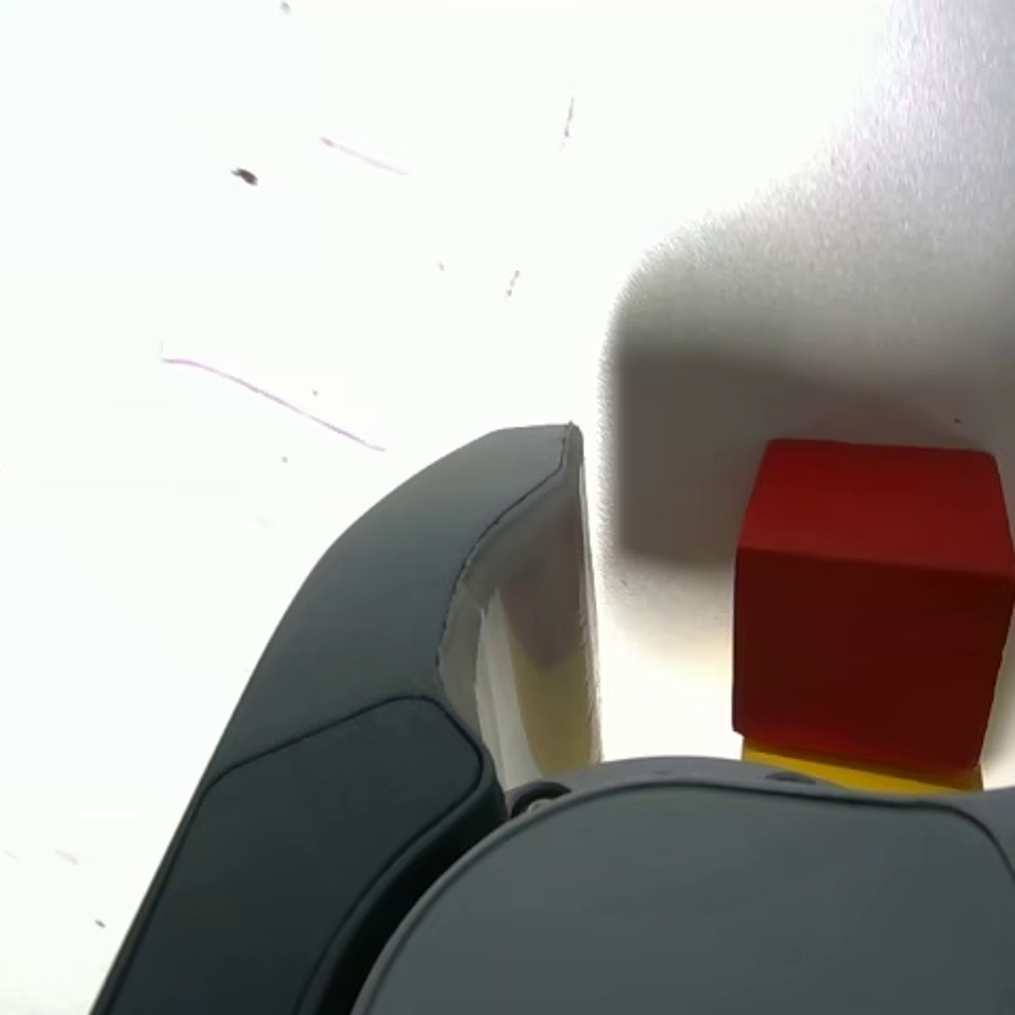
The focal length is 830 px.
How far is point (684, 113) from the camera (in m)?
0.136
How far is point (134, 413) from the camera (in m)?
0.213
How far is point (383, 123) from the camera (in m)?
0.153
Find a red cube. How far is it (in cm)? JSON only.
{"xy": [874, 603], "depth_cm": 12.4}
